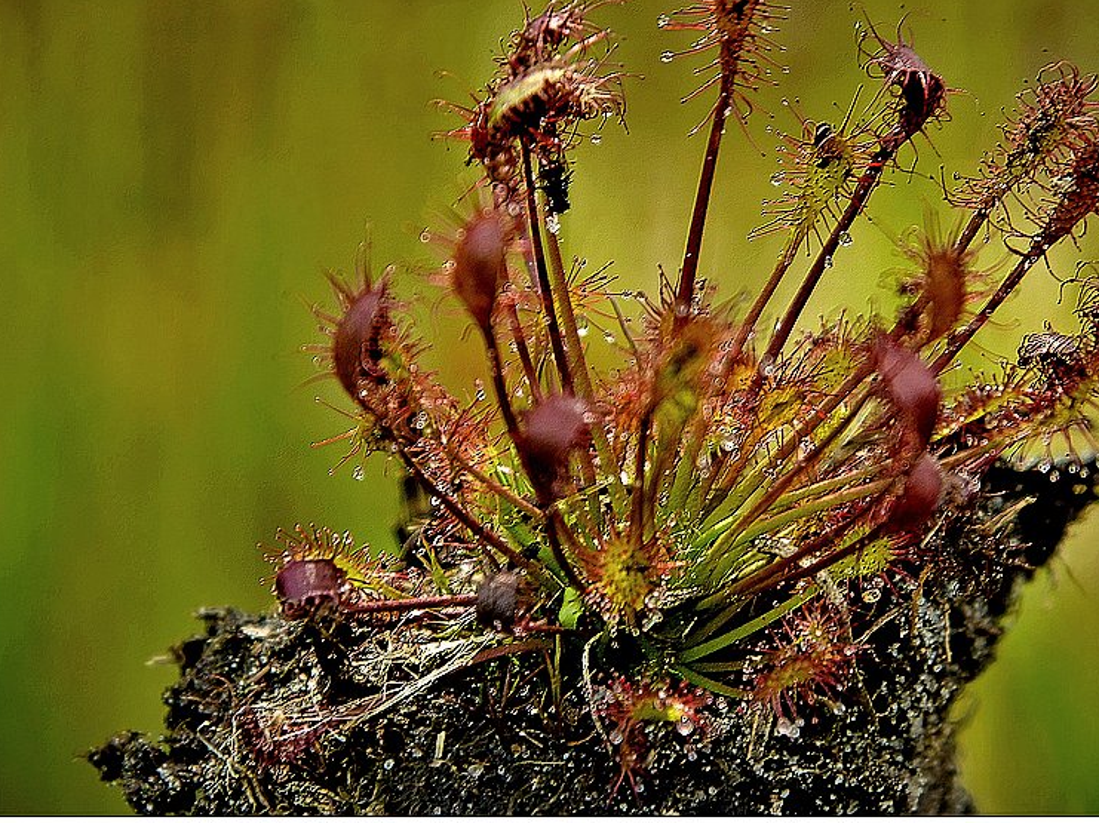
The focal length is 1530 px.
Looking at this photo, is the spot at pixel (153,509) or the sundew plant farther from where the picture was taken?
(A) the spot at pixel (153,509) (B) the sundew plant
=> A
Which is nearer in depth, the spot at pixel (361,229) or the plant stem near (703,187)?
(A) the plant stem near (703,187) (B) the spot at pixel (361,229)
=> A
Calculate the distance from the small brown bud near (479,267) to the plant stem near (703,187).
(A) 6 mm (B) 25 mm (C) 13 mm
=> B
what depth is the small brown bud near (479,267) at
(A) 69 mm (B) 115 mm
=> B
